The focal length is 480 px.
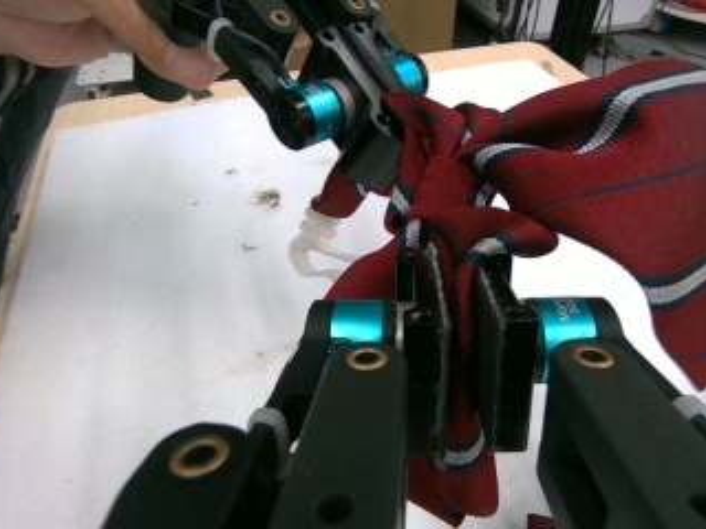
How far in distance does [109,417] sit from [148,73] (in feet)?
0.57

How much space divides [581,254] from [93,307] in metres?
0.32

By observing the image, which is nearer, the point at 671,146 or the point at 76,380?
the point at 671,146

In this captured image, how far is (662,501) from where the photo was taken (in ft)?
0.14

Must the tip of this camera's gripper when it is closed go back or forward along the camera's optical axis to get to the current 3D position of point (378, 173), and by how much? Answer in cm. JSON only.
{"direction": "forward", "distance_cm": 2.8}

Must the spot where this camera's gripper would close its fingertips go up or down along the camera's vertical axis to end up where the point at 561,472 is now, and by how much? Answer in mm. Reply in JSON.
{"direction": "down", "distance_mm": 24}

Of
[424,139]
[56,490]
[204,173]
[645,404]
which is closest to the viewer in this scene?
[645,404]

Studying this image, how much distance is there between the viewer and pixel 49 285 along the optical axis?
330 millimetres

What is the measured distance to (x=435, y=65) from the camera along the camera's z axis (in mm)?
577

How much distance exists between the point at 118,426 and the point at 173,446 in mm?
229

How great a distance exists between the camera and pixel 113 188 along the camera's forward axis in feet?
1.32

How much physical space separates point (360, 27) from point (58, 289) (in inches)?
10.87

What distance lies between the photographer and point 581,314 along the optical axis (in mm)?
81

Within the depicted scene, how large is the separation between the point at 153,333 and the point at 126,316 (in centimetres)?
2.5

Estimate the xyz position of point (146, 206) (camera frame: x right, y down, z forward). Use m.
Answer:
(-0.157, -0.045, 0.383)

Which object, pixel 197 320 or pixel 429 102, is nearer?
pixel 429 102

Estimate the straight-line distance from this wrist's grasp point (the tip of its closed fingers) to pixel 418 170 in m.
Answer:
0.04

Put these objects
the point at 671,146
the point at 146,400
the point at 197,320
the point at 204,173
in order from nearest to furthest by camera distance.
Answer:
the point at 671,146 < the point at 146,400 < the point at 197,320 < the point at 204,173

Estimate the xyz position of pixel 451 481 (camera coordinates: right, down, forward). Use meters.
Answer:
(0.021, 0.045, 0.098)

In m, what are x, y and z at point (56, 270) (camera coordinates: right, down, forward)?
(-0.197, 0.004, 0.339)

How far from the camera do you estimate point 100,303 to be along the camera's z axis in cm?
31.5

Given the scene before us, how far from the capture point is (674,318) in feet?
0.28

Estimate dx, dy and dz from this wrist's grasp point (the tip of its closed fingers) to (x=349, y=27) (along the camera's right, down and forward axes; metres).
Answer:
(-0.021, -0.079, 0.033)

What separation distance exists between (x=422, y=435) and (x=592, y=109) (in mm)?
69

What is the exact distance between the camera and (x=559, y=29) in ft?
4.01

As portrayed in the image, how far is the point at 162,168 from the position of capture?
419mm

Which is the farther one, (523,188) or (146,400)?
(146,400)
